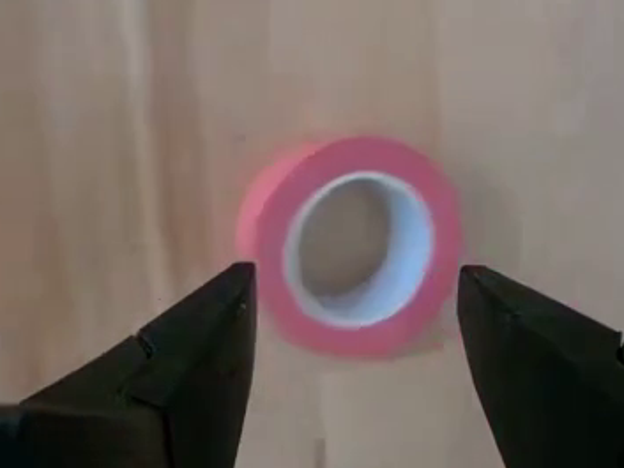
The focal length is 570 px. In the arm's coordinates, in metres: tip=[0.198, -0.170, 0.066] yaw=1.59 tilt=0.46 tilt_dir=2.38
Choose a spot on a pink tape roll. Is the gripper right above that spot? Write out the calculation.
Pink tape roll: at (352, 244)
Going straight down, the gripper lands at: (291, 267)
Error right in the image ≈ 0.028 m
Error up in the image ≈ 0.002 m
Image right, in the arm's axes = (cos(yaw), sin(yaw)) = (cos(1.59), sin(1.59)) = (-0.019, 1.000)
Image up, in the arm's axes = (-sin(yaw), cos(yaw)) = (-1.000, -0.019)
Move = error right · image right + error up · image up = 0.028 · (-0.019, 1.000) + 0.002 · (-1.000, -0.019) = (-0.003, 0.028) m
Goal = tip + move = (0.198, -0.170) + (-0.003, 0.028) = (0.195, -0.142) m
Distance to move = √((-0.003)² + 0.028²) = 0.028 m
Lined up (within 0.02 m)? 0.028 ≥ 0.02, so no
